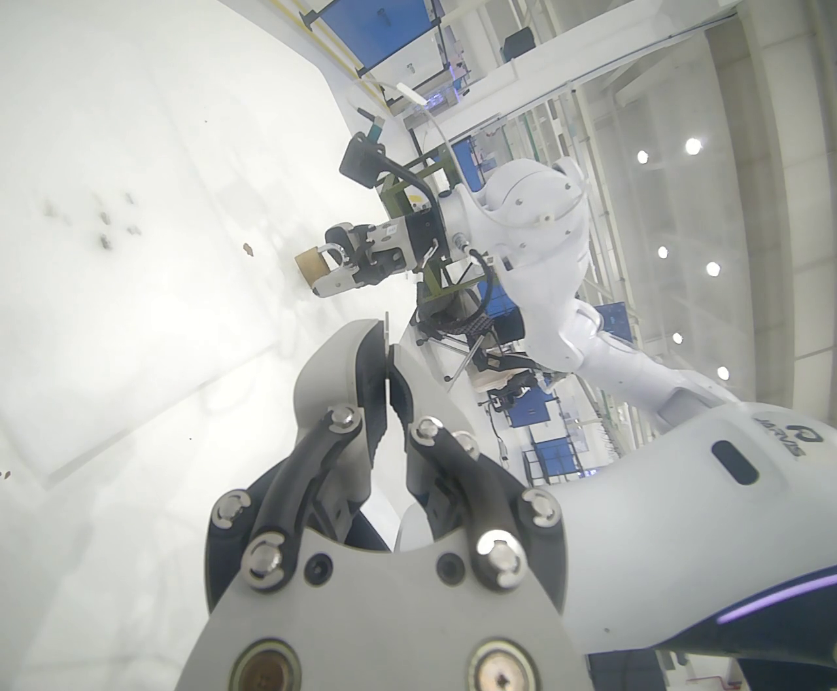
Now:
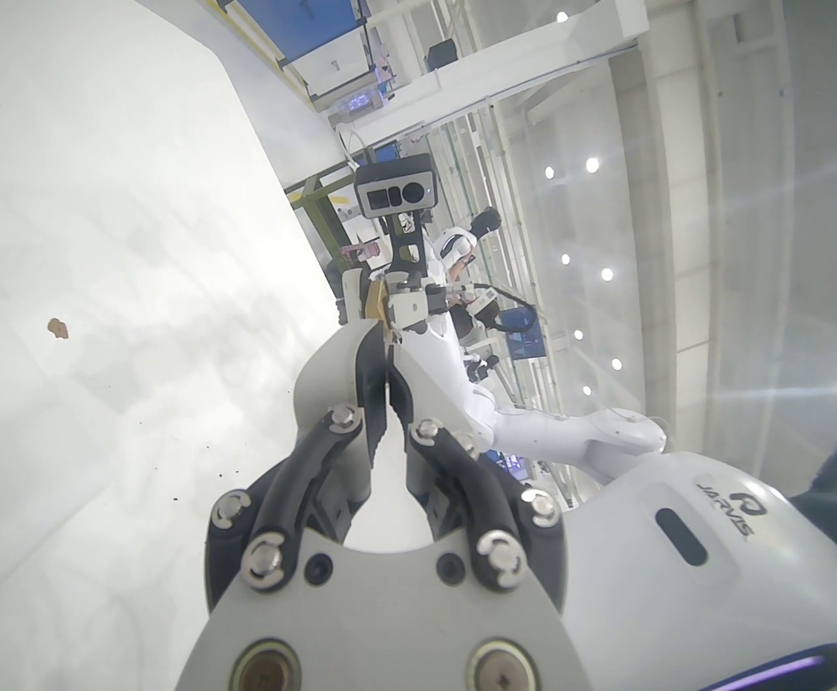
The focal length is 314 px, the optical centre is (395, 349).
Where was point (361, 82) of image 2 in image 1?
[435, 81]
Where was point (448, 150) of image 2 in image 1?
[526, 141]
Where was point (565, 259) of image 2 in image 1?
[662, 252]
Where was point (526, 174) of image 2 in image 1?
[616, 160]
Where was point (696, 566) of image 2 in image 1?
[747, 485]
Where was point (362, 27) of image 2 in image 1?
[436, 27]
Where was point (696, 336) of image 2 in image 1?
[818, 340]
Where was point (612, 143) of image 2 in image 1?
[714, 122]
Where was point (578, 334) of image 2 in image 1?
[677, 337]
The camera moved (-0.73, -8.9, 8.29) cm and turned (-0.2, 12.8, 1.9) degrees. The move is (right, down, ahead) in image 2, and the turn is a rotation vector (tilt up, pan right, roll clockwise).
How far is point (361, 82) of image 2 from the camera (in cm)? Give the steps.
Match in image 1: (435, 81)
Lens distortion: too large to triangulate
Depth ≈ 414.6 cm
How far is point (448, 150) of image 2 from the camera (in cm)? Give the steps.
Match in image 1: (526, 141)
Lens distortion: small
With the camera's turn undone = (526, 141) rotated by (0.2, -12.8, -1.9) degrees = (443, 149)
Disparity in x = 443 - 448 = -5 px, too small to triangulate
Depth ≈ 486.9 cm
